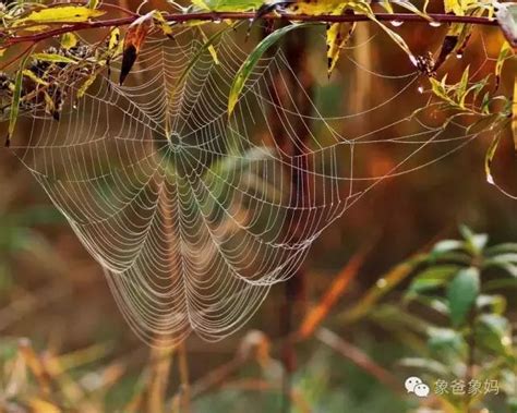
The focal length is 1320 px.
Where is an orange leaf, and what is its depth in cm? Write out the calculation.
Position in the image: (134, 43)
Opposite edges: (120, 83), (149, 12)
Size in pixels = √((149 - 120)² + (83 - 12)²) = 77 px
Physical size ≈ 6.3 cm
Distance = focal length · physical size / size in pixels = 1320 · 6.3 / 77 = 108.0 cm
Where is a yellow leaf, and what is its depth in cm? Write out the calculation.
Position in the image: (60, 15)
Opposite edges: (14, 23), (103, 11)
Size in pixels = √((103 - 14)² + (23 - 11)²) = 90 px
Physical size ≈ 7.5 cm
Distance = focal length · physical size / size in pixels = 1320 · 7.5 / 90 = 110.0 cm
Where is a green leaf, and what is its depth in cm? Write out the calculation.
Position in the image: (16, 98)
Opposite edges: (7, 145), (31, 49)
Size in pixels = √((31 - 7)² + (145 - 49)²) = 99 px
Physical size ≈ 8.7 cm
Distance = focal length · physical size / size in pixels = 1320 · 8.7 / 99 = 116.0 cm
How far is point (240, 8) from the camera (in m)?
1.103
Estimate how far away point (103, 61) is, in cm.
119.3
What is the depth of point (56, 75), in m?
1.249
